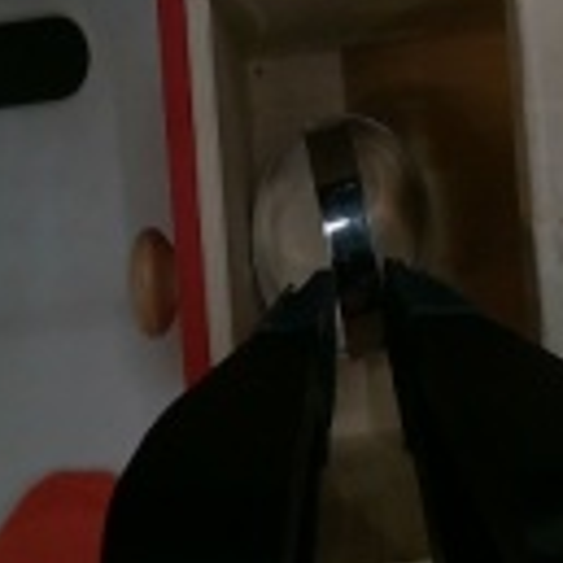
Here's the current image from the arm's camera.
The z-distance from the camera to the spot at (10, 442) is 26.8cm.
Looking at the spot at (15, 93) and the spot at (159, 303), what sits nearer the lens is the spot at (159, 303).
Taking depth into account, the spot at (128, 159) and the spot at (159, 303) are 7.0cm apart.
Comparing how far the spot at (508, 346) and the spot at (15, 28) are from the camera, the nearer is the spot at (508, 346).
The distance between the camera and the spot at (128, 159) comes out to 26.1cm.
The range from the camera to the spot at (482, 285) is 25.5cm.
